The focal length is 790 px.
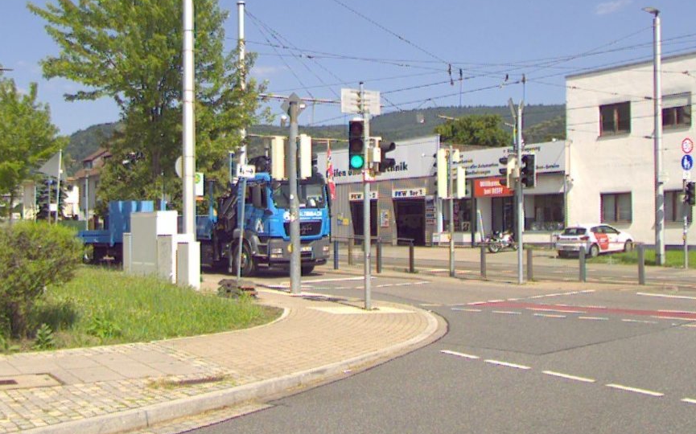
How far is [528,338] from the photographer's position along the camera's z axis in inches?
404

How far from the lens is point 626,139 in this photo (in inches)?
1606

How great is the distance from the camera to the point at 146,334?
8824mm

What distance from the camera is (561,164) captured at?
43.4 metres

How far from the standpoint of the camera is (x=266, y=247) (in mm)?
23130

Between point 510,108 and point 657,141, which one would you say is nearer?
point 510,108

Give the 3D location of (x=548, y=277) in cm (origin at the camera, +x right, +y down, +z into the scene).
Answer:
(496, 148, 2106)

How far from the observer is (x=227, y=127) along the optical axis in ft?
75.9

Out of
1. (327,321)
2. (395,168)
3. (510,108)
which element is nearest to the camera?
(327,321)

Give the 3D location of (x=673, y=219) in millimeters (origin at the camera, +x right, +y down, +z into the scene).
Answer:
(14693, 87, 39024)

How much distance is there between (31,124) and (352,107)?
85.3 ft

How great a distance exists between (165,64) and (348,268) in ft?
26.1

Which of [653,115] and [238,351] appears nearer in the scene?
[238,351]

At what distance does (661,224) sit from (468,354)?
33122 mm

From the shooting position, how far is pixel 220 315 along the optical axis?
10.8m

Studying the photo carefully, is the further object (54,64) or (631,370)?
(54,64)

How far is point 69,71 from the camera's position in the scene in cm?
2220

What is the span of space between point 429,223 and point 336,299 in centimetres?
3691

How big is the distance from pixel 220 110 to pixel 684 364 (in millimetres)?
17308

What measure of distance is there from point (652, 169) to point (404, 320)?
24271 mm

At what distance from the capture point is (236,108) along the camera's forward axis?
23.9 m

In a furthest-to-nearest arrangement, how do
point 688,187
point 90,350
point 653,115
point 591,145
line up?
point 591,145, point 688,187, point 653,115, point 90,350

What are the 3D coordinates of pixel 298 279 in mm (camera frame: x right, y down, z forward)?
(-1282, 1472, 19500)
